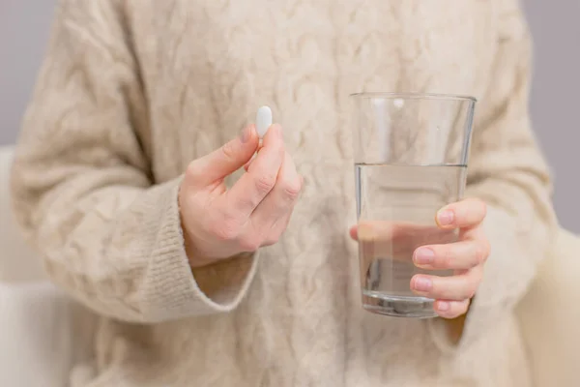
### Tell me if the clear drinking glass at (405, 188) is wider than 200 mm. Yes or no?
no

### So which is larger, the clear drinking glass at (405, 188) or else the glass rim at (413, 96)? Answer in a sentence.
my pick is the clear drinking glass

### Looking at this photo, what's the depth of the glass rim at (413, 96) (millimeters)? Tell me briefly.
Estimated at 664 mm.

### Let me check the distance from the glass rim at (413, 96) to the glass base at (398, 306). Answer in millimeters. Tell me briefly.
Roughly 141 mm in a straight line.

